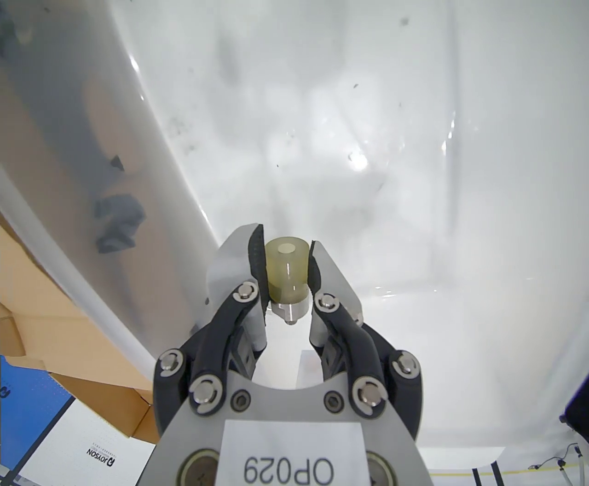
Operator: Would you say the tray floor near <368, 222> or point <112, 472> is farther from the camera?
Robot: Point <112, 472>
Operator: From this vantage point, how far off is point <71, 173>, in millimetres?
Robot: 97 millimetres
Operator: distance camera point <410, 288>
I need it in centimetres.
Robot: 17.2 centimetres
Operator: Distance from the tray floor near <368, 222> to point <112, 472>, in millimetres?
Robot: 3692 millimetres
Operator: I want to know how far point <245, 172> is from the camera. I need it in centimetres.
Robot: 15.0 centimetres
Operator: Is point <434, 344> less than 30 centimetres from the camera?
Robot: Yes
